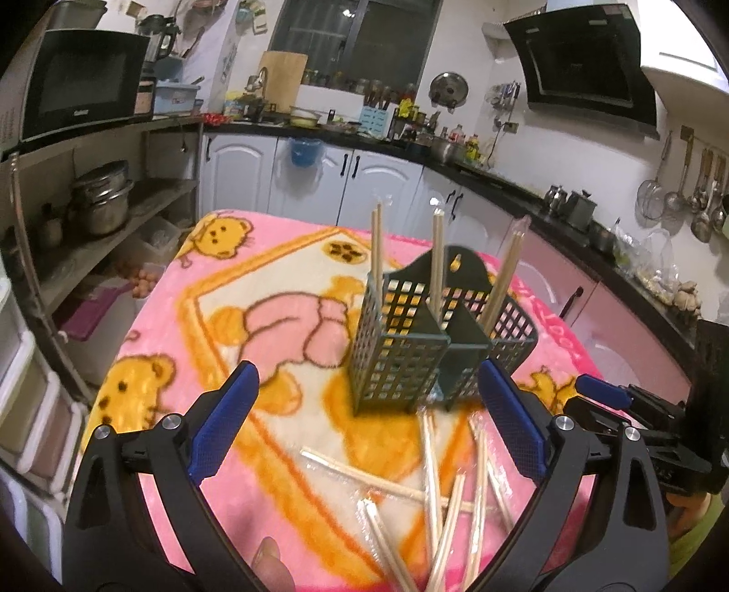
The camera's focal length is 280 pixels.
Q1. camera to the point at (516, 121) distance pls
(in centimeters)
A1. 141.5 centimeters

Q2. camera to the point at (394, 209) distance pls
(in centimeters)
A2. 160.6 centimeters

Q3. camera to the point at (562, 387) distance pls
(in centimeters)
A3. 35.2 centimeters

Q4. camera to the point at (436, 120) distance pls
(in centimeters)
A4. 176.6 centimeters

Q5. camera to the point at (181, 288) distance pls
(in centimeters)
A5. 34.8 centimeters

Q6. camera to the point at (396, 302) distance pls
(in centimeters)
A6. 28.6 centimeters

